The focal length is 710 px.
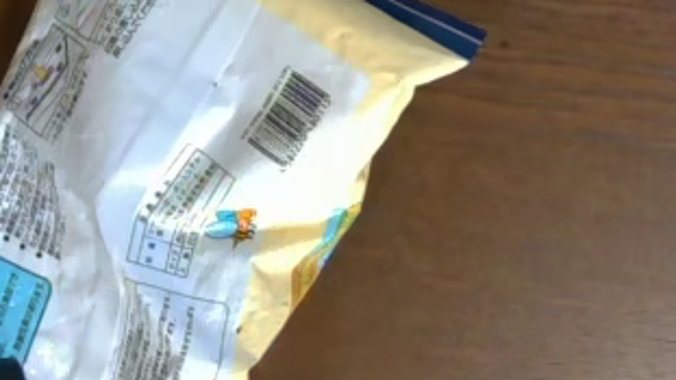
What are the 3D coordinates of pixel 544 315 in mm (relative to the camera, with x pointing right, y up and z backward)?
(75, -45, -253)

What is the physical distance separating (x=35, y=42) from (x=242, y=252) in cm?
9.4

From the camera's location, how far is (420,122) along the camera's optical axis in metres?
0.24

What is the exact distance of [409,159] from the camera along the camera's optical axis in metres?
0.24

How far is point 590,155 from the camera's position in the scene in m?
0.24

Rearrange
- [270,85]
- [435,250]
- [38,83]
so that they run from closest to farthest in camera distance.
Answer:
[270,85] < [38,83] < [435,250]

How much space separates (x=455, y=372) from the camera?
0.860 feet

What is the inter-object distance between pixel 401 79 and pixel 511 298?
98mm

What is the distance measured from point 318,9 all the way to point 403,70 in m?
0.03

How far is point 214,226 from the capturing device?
0.715ft

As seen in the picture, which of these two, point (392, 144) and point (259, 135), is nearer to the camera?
point (259, 135)

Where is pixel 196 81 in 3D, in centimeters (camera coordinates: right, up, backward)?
(-4.1, 3.2, -20.8)

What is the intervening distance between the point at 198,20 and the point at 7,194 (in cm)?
8.8

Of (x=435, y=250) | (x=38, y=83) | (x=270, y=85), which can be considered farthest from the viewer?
(x=435, y=250)

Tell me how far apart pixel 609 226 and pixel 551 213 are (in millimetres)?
21

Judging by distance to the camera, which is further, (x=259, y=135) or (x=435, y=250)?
(x=435, y=250)

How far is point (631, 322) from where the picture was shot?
9.82 inches

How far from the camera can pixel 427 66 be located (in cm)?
20.2

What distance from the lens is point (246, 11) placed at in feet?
0.68

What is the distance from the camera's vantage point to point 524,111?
0.24 meters

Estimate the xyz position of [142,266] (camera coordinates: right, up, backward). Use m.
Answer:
(-0.060, -0.023, -0.223)

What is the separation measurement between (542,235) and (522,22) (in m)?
0.07

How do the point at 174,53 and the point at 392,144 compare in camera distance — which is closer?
the point at 174,53
